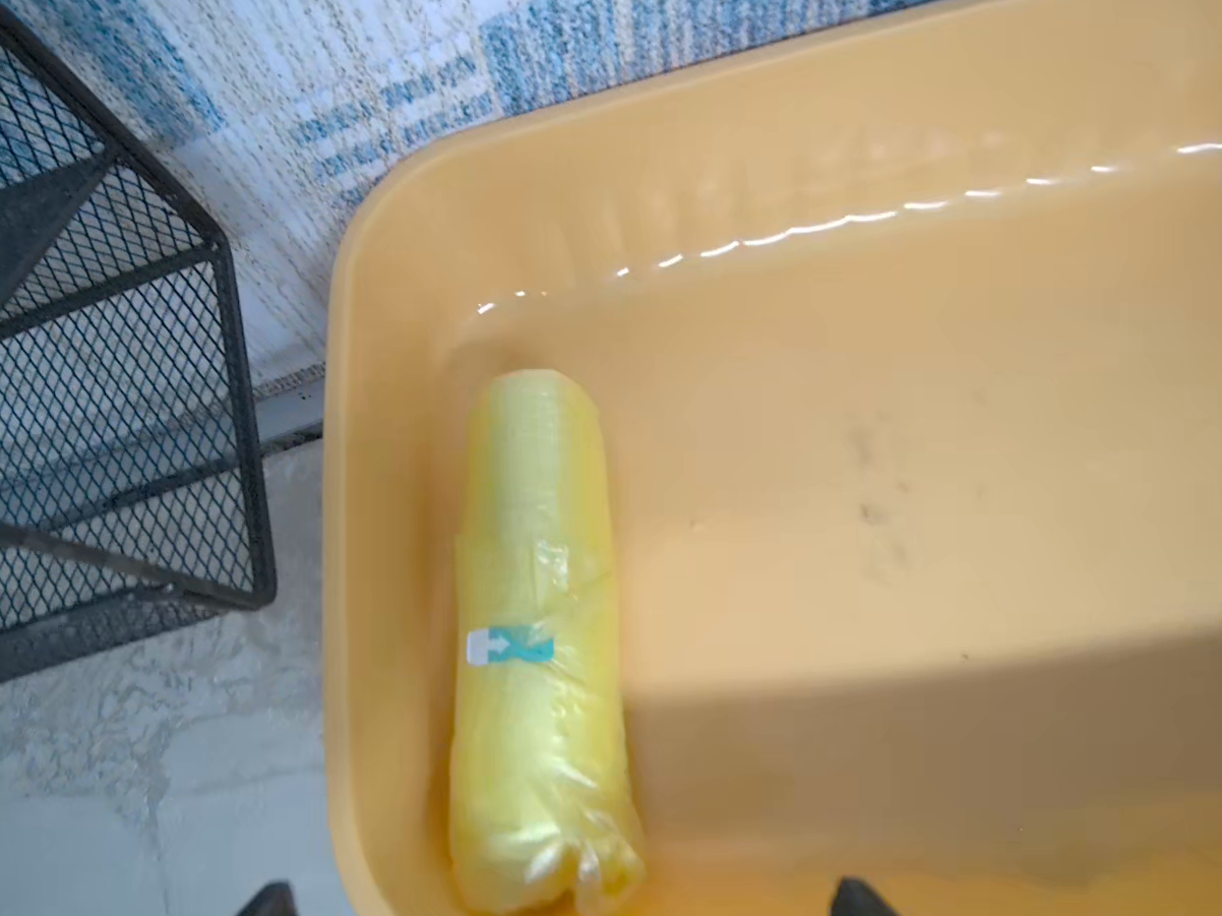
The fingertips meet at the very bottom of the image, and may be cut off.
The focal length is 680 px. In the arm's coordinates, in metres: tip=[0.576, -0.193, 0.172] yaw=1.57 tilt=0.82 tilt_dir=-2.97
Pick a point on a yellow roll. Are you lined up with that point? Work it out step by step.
Yellow roll: pixel (541, 783)
Spot straight below the gripper: (629, 847)
Error right in the image ≈ -0.023 m
Error up in the image ≈ 0.015 m
Image right, in the arm's axes = (cos(yaw), sin(yaw)) = (cos(1.57), sin(1.57)) = (0.001, 1.000)
Image up, in the arm's axes = (-sin(yaw), cos(yaw)) = (-1.000, 0.001)
Move = error right × image right + error up × image up = -0.023 × (0.001, 1.000) + 0.015 × (-1.000, 0.001) = (-0.015, -0.023) m
Goal = tip + move = (0.576, -0.193) + (-0.015, -0.023) = (0.561, -0.216) m
Distance to move = √((-0.015)² + (-0.023)²) = 0.027 m
Lined up (within 0.02 m)? 0.027 ≥ 0.02, so no
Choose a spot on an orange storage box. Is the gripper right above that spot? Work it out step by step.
Orange storage box: pixel (1056, 304)
Spot straight below the gripper: (629, 847)
Error right in the image ≈ 0.152 m
Error up in the image ≈ 0.163 m
Image right, in the arm's axes = (cos(yaw), sin(yaw)) = (cos(1.57), sin(1.57)) = (0.001, 1.000)
Image up, in the arm's axes = (-sin(yaw), cos(yaw)) = (-1.000, 0.001)
Move = error right × image right + error up × image up = 0.152 × (0.001, 1.000) + 0.163 × (-1.000, 0.001) = (-0.163, 0.152) m
Goal = tip + move = (0.576, -0.193) + (-0.163, 0.152) = (0.413, -0.041) m
Distance to move = √((-0.163)² + 0.152²) = 0.223 m
Lined up (within 0.02 m)? 0.223 ≥ 0.02, so no
